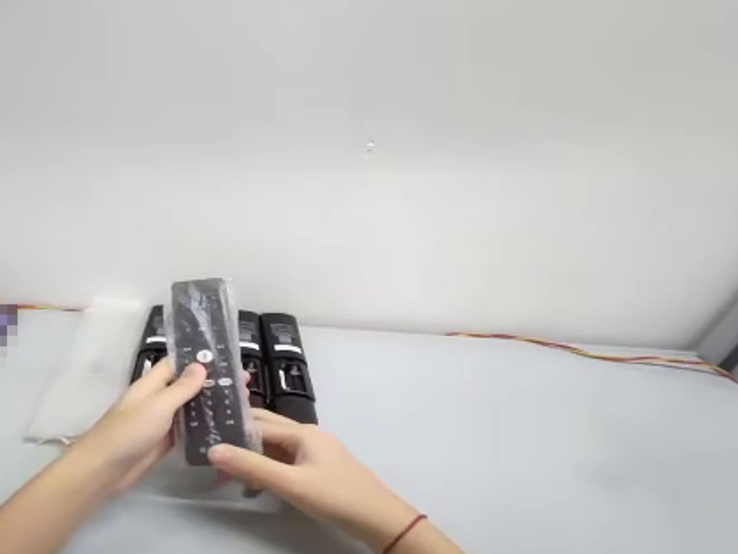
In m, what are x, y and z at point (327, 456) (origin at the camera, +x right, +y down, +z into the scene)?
(-0.029, 0.150, 0.372)

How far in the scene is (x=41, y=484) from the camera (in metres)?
0.286

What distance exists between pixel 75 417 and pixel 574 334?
0.572 meters

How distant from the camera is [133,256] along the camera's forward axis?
55.6 cm

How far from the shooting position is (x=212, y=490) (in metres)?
0.403

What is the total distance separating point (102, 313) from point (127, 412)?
0.830 ft

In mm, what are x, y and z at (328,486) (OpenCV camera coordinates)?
(-27, 164, 349)

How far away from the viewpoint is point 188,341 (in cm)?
38.5

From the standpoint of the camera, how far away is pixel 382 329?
0.705 m

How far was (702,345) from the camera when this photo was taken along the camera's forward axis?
2.616ft

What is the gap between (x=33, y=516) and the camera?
275 millimetres

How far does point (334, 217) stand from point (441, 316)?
0.670 ft

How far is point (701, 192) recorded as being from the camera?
71.9cm

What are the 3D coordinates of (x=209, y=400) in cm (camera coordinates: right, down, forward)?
(-10.8, 11.3, 37.4)

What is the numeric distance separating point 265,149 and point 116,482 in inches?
16.86

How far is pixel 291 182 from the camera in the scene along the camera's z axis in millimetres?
594
